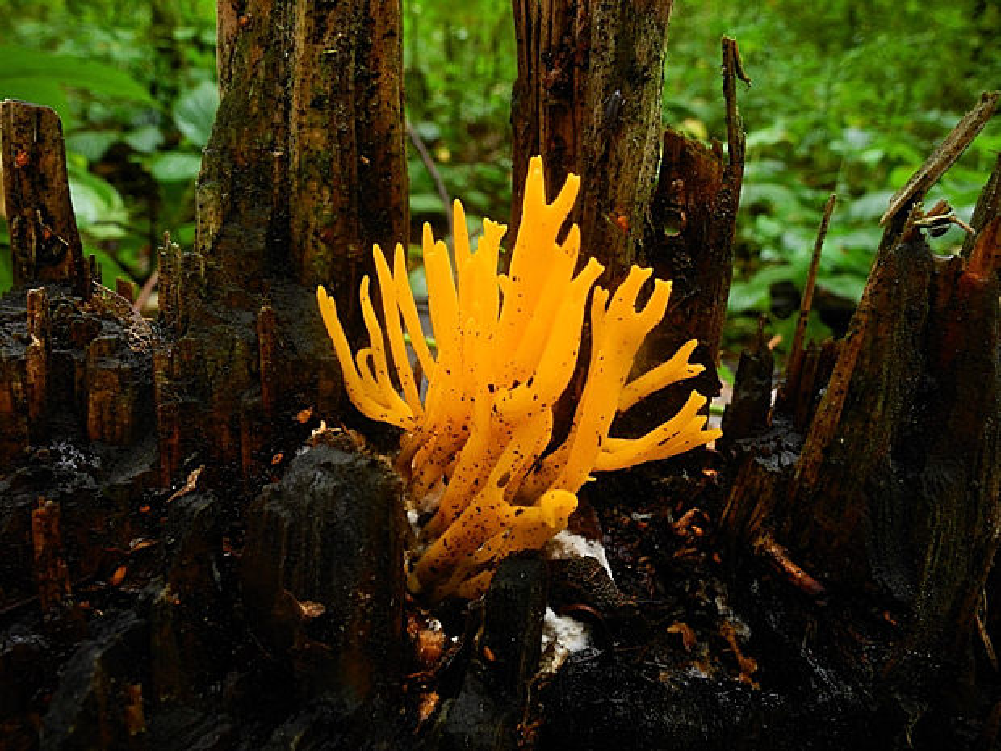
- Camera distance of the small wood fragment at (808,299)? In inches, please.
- around 6.1 in
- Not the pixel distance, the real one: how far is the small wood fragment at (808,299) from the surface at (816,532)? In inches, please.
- around 1.5 in
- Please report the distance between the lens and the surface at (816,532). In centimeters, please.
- around 13.7 cm
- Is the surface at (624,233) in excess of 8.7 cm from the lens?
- yes
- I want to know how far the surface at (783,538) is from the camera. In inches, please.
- around 5.5 in
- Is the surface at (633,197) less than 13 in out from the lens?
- yes
